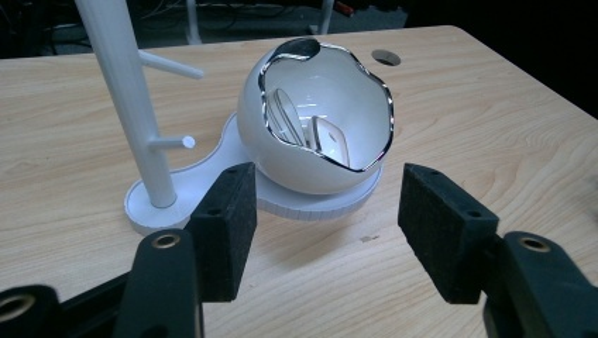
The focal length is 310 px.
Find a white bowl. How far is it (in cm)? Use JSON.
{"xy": [316, 120], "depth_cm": 29.9}
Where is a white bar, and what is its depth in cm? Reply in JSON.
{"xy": [154, 61], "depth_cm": 17.5}
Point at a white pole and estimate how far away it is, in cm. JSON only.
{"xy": [140, 131], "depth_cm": 18.7}
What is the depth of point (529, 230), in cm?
30.8
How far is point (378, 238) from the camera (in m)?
0.276
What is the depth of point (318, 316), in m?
0.225
